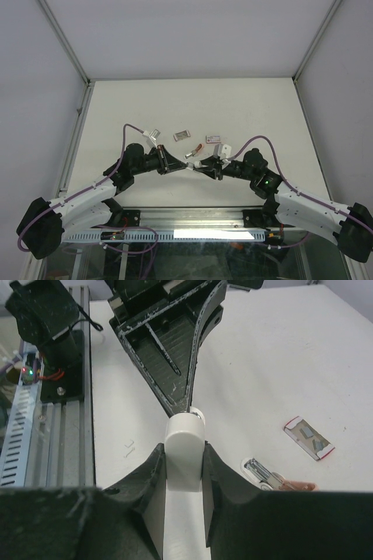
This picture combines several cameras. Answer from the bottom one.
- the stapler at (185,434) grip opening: 0.021 m
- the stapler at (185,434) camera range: 0.115 m
